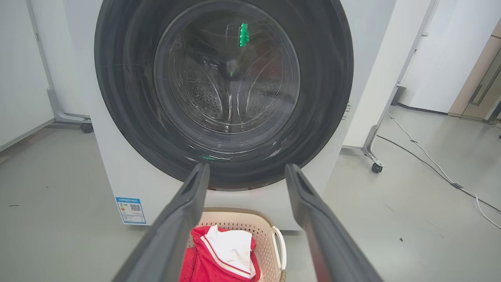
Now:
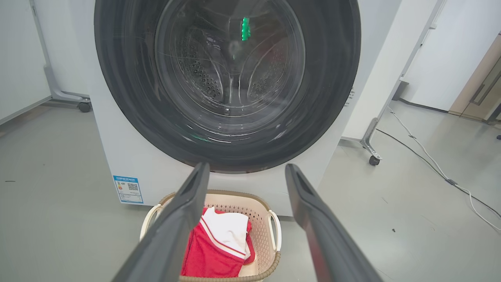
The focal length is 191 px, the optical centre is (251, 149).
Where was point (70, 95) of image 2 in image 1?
[73, 117]
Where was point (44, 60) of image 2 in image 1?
[47, 83]
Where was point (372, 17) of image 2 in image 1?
[362, 33]
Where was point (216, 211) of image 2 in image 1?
[219, 229]
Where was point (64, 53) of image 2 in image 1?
[66, 76]
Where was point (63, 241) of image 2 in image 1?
[66, 265]
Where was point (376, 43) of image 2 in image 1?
[369, 58]
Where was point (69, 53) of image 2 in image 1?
[71, 76]
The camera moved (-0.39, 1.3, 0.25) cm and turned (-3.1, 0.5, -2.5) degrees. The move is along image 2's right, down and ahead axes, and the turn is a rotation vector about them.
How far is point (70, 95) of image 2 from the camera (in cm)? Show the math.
Match in image 1: (73, 117)
Lens distortion: too large to triangulate
Depth by eye ≈ 96.6 cm
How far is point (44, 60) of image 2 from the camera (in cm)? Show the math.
Match in image 1: (47, 83)
Lens distortion: too large to triangulate
Depth by eye ≈ 86.8 cm
